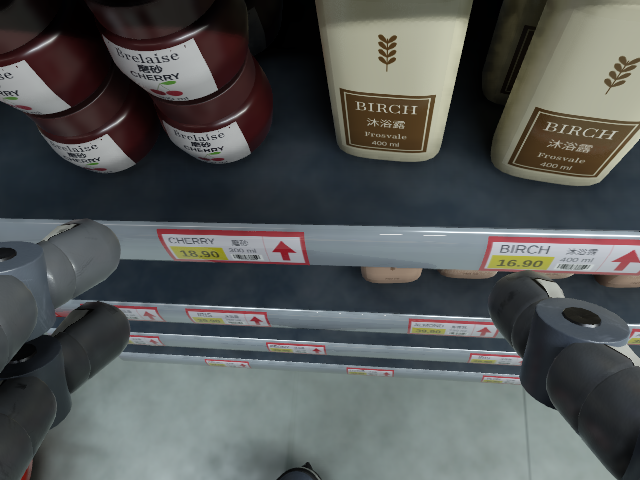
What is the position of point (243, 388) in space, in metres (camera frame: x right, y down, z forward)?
(-0.212, 0.412, 1.353)

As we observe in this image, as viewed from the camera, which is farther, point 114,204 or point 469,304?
point 469,304

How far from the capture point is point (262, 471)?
1.274 meters

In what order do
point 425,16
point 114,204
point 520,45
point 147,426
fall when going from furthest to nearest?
1. point 147,426
2. point 114,204
3. point 520,45
4. point 425,16

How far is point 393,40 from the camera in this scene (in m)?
0.258

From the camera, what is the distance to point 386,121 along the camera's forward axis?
32.9 cm

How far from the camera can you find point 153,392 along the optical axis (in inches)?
54.25

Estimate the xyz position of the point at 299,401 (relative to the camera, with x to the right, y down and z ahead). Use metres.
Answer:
(-0.056, 0.439, 1.324)

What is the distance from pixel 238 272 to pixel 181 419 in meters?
0.831

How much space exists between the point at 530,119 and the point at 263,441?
3.955 feet

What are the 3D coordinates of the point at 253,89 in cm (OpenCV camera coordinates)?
(-4.8, -10.8, 34.9)

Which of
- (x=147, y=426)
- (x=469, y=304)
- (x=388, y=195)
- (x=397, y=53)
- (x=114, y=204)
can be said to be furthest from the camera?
(x=147, y=426)

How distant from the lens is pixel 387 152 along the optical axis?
366mm

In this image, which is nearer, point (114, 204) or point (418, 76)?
point (418, 76)

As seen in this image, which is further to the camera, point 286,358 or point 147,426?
point 147,426

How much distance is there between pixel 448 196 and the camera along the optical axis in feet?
1.196

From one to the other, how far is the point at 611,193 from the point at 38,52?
38.5 centimetres

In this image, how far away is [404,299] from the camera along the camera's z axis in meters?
0.656

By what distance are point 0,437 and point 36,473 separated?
5.142 ft

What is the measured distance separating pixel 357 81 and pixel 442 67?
0.051 m

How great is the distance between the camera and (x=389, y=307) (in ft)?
2.147

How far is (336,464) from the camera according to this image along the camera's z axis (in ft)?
4.132

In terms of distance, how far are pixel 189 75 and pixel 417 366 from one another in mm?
1051
